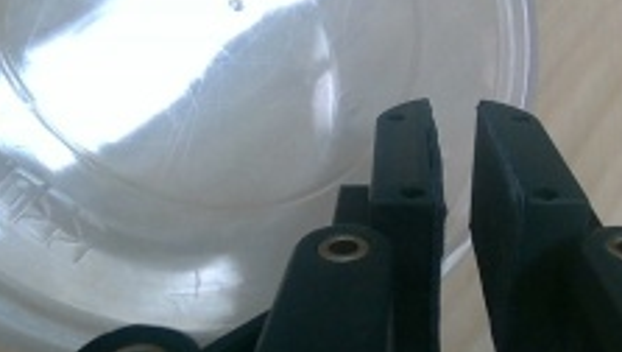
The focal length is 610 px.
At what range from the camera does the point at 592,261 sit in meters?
0.067

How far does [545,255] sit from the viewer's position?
0.076 m

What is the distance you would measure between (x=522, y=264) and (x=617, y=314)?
0.018 m

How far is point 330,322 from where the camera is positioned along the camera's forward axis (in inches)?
2.43

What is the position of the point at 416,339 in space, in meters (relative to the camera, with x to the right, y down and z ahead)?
(0.015, 0.022, 0.083)

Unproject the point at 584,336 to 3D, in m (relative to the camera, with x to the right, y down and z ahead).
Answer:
(0.033, 0.020, 0.071)

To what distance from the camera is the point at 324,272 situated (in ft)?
0.229

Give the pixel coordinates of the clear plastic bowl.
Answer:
[126, 51]

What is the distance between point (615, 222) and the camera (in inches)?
6.21

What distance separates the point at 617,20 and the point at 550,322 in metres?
0.151

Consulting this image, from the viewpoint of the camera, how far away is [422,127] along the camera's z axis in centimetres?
9.9

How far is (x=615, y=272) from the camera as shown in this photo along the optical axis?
0.065 meters

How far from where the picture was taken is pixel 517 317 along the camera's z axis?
8.0cm
